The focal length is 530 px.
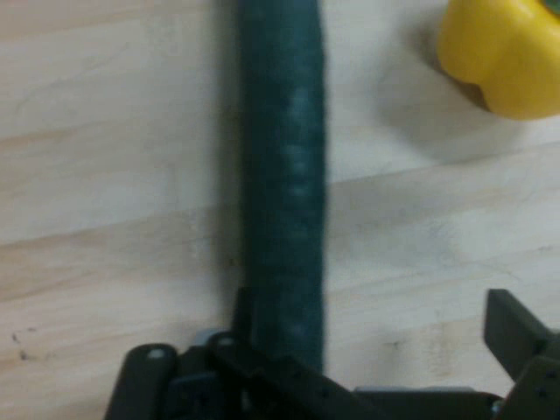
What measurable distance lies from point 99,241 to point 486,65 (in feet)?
0.585

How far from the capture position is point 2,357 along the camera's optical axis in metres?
0.221

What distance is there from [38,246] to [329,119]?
0.141 meters

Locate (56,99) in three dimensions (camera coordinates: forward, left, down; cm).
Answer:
(23.9, 10.0, -4.9)

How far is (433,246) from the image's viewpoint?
9.61 inches

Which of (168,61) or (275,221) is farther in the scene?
(168,61)

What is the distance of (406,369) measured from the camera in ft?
0.770

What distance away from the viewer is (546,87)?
20.3 cm

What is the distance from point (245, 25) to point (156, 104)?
0.058m

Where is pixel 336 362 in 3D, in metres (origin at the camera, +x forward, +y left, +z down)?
(0.233, -0.025, 0.067)

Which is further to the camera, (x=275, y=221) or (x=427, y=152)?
(x=427, y=152)

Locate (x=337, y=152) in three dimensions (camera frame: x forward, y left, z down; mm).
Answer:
(248, -27, -27)

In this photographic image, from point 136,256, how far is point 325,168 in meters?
0.091

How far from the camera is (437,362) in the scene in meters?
0.236

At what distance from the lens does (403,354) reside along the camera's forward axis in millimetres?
236

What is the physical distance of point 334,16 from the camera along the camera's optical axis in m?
0.258

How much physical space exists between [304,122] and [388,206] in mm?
65

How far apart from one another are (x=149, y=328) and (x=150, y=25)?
13.8 cm

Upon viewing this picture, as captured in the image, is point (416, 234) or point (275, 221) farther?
point (416, 234)

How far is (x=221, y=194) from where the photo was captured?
0.240 metres

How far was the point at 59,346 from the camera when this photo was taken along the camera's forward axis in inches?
8.80
